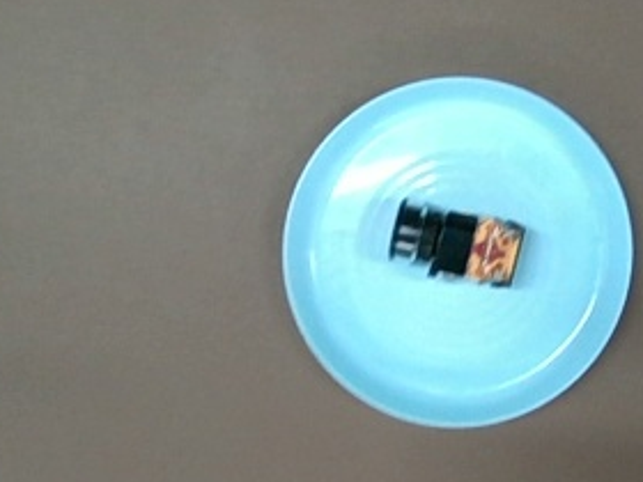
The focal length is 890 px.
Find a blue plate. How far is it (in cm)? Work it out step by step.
Position in the image: (444, 352)
Edge pixels: (283, 252), (632, 252)
Span in pixels = 632 - 283 = 349 px
Actual span: about 18.7 cm
Distance = focal length * actual span / span in pixels = 890 * 18.7 / 349 = 47.7 cm
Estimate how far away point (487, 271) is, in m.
0.464
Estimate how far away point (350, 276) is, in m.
0.491
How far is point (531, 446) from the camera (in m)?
0.499
